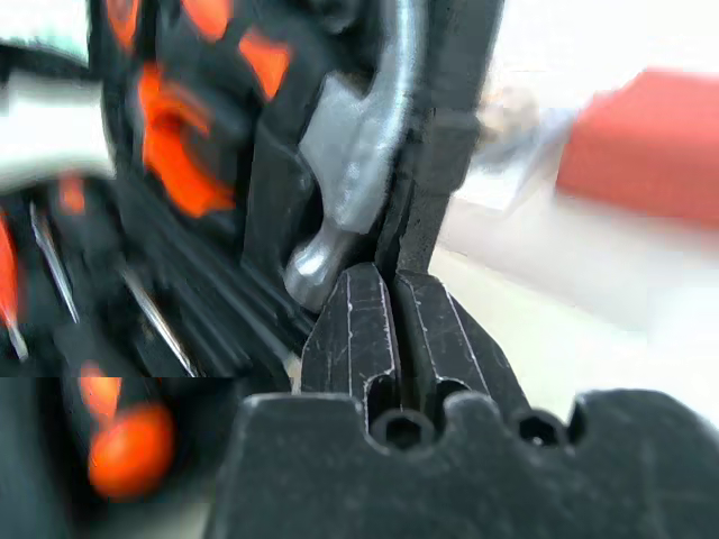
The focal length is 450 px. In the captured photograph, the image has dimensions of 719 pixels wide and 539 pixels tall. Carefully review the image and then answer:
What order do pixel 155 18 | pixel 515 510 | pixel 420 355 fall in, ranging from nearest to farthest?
1. pixel 515 510
2. pixel 420 355
3. pixel 155 18

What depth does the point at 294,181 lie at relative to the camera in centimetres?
9.7

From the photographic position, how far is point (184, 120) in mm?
126

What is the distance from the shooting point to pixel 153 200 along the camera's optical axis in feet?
0.465

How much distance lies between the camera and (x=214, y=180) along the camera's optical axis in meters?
0.125

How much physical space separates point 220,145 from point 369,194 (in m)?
0.052

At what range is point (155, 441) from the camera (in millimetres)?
128

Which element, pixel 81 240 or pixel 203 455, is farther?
pixel 81 240

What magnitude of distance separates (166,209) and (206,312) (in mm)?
39

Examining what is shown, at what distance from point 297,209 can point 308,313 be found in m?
0.024

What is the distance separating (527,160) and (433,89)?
0.298 m

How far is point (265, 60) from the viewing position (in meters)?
0.097

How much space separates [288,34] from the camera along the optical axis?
9.4 centimetres

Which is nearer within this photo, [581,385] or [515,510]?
[515,510]

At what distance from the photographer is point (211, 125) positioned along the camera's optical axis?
114 millimetres

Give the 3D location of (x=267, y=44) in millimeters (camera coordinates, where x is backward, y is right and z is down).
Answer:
(-97, -19, -48)

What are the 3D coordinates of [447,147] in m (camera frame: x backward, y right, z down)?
(-0.074, 0.015, -0.019)

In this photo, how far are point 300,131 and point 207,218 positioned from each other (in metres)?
0.045

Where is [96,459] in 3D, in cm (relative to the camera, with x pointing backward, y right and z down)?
(-12.2, -7.2, 5.5)

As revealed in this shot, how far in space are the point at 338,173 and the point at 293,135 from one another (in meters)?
0.017

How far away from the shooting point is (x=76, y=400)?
12.9 cm

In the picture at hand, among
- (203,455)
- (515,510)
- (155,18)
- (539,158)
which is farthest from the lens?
(539,158)
